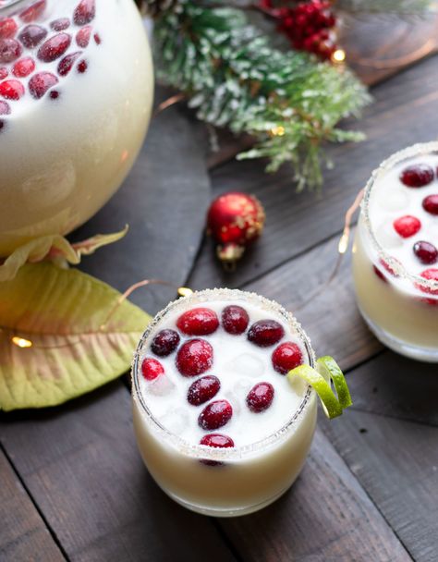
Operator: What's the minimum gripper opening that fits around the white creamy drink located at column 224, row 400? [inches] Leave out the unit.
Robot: 3.2
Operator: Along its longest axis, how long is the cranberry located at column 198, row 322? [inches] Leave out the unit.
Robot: 0.8
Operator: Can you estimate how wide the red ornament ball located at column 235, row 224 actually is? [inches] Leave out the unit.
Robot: 1.2
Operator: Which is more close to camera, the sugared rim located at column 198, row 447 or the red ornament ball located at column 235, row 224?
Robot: sugared rim
